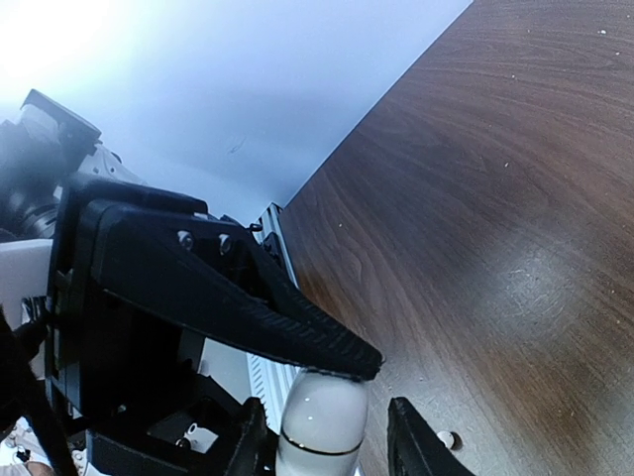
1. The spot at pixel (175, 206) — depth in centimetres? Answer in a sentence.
It's about 11.2 cm away.
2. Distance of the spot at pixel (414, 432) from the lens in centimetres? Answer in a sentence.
That's 7.0 cm.
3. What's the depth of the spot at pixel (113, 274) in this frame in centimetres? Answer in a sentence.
Its depth is about 7.4 cm.
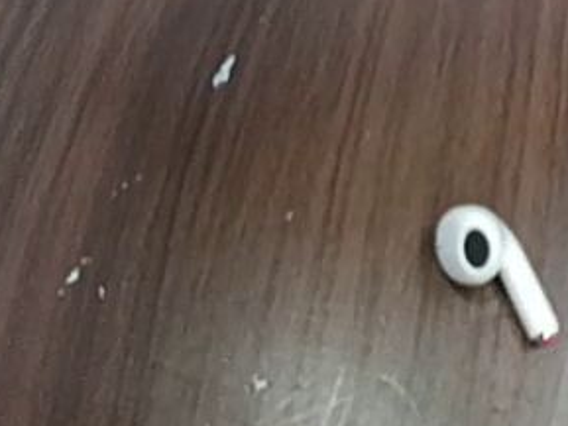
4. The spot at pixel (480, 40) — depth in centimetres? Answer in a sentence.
It's about 15.3 cm away.
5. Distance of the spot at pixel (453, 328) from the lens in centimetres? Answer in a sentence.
That's 12.6 cm.
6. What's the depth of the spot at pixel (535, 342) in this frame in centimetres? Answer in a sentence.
Its depth is about 12.1 cm.
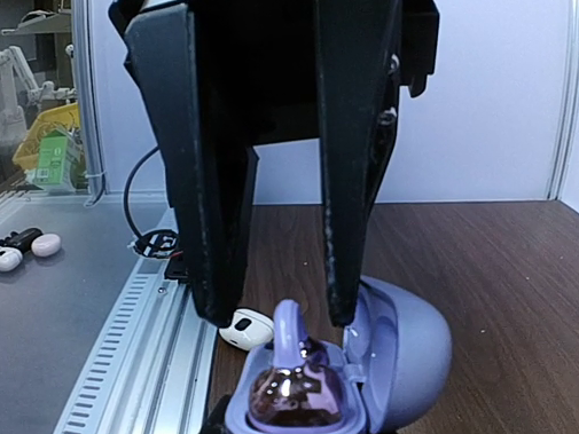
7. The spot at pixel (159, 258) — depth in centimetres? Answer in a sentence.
It's about 51.6 cm away.
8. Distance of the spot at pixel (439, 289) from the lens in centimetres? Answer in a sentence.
That's 46.2 cm.
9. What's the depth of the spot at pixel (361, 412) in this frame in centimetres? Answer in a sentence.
Its depth is about 6.7 cm.
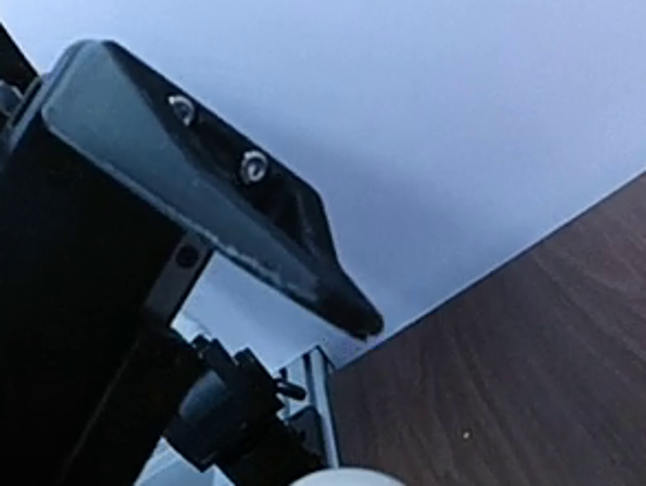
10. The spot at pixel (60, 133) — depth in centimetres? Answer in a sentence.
It's about 13.0 cm away.
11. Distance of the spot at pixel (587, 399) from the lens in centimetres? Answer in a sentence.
That's 47.1 cm.
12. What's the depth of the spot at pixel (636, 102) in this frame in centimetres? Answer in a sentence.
Its depth is about 72.6 cm.
